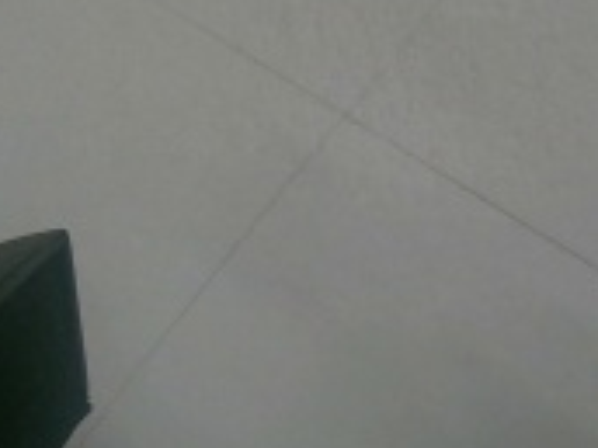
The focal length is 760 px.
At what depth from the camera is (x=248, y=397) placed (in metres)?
0.176

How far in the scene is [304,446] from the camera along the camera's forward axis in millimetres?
168

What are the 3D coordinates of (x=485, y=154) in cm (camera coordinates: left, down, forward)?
(-4.6, -1.7, 18.3)

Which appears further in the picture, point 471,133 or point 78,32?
point 78,32

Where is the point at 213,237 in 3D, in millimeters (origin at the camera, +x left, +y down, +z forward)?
(21, 3, 192)

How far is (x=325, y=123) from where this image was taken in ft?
0.646

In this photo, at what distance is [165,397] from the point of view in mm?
181

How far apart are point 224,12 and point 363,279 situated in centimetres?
9.1

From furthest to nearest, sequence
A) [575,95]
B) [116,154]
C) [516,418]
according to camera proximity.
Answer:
1. [116,154]
2. [575,95]
3. [516,418]

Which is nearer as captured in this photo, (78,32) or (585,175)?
(585,175)

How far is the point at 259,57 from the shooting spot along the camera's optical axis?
209mm

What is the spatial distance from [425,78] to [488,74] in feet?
0.053

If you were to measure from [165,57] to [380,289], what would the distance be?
0.093 m

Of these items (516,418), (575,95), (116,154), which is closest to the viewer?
(516,418)

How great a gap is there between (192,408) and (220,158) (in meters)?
0.064

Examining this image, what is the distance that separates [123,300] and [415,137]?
0.083 m

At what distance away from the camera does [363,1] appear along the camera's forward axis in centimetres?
20.8

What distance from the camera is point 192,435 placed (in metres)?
0.175

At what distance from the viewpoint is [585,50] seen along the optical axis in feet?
0.613

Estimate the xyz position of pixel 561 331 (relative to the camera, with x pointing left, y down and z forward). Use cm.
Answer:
(-5.8, 2.4, 16.3)

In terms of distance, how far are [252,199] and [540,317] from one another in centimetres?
7.7

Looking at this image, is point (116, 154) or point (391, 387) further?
point (116, 154)

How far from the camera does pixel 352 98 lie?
198 millimetres
